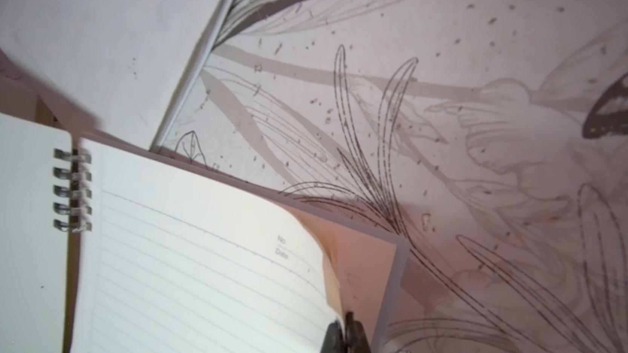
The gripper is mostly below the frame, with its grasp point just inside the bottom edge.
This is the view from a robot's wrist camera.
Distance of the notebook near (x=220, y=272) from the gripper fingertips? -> Something like 0.069 m.
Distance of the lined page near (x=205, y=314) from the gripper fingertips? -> Something like 0.078 m.
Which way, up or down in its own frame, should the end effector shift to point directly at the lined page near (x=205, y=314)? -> The gripper should go down.
